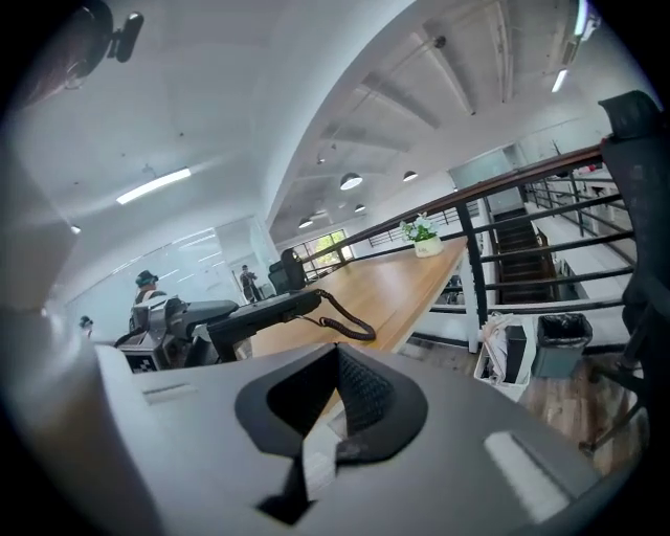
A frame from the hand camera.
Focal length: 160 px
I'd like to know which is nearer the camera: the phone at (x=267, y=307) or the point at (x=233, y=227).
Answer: The phone at (x=267, y=307)
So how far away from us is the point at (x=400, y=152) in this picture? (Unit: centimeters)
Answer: 479.6 cm
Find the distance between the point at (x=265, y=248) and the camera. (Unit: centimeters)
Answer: 337.4 cm
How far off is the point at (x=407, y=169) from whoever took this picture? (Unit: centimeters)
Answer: 516.9 cm
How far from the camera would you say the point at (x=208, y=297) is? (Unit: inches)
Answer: 102.6 in
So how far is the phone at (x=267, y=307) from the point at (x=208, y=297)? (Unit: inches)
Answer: 135.8 in
